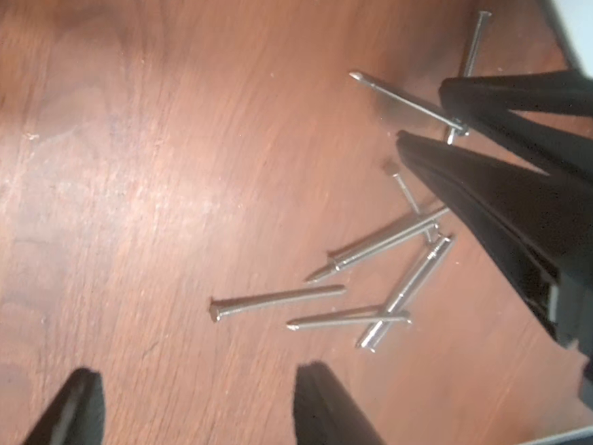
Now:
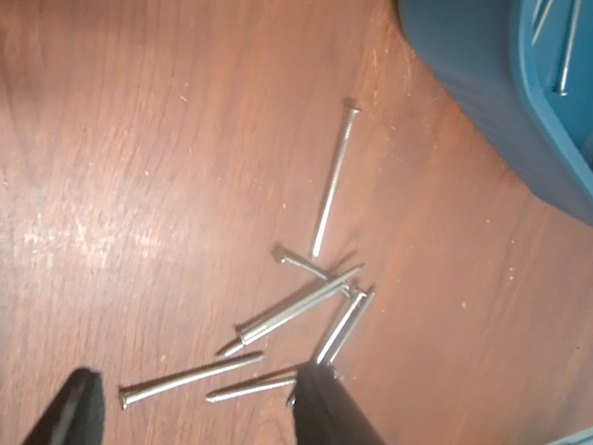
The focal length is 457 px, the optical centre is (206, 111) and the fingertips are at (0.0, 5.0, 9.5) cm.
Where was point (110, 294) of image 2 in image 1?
[219, 199]
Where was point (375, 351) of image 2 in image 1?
[443, 304]
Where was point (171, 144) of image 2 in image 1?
[299, 48]
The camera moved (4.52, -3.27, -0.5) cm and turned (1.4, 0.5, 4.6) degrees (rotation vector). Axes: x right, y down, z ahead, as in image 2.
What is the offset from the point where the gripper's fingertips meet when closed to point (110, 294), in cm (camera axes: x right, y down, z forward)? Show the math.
Match in image 1: (219, 199)
Lens distortion: small
With the camera's turn undone = (219, 199) rotated by (-1.4, -0.5, -4.6) degrees = (223, 209)
Shift in x = 223 - 110 = 113 px
Pixels from centre = 223 - 206 = 17 px
Depth = (focal length × move right - pixels from centre × move ahead) / shift = (457 × 4.52 - 17 × (-0.5)) / 113 = (2065.64 - (-8.5)) / 113 = 2074.14 / 113 = 18.4 cm
Right of the camera ≈ -3.9 cm
Down from the camera ≈ 6.9 cm
From the fingertips = (right, down, depth) - fingertips = (-3.9, 6.9, 18.4) - (0.0, 5.0, 9.5) = (-3.9, 1.9, 8.9) cm
Between the fingers? no
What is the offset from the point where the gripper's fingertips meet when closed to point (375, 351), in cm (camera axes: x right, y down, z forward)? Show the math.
Match in image 1: (443, 304)
Lens distortion: small
With the camera's turn undone = (443, 304) rotated by (-1.4, -0.5, -4.6) degrees = (456, 297)
Shift in x = 456 - 375 = 81 px
Pixels from centre = 456 - 206 = 250 px
Depth = (focal length × move right - pixels from centre × move ahead) / shift = (457 × 4.52 - 250 × (-0.5)) / 81 = (2065.64 - (-125)) / 81 = 2190.64 / 81 = 27.0 cm
Right of the camera ≈ 10.0 cm
Down from the camera ≈ 13.3 cm
From the fingertips = (right, down, depth) - fingertips = (10.0, 13.3, 27.0) - (0.0, 5.0, 9.5) = (10.0, 8.3, 17.5) cm
Between the fingers? no
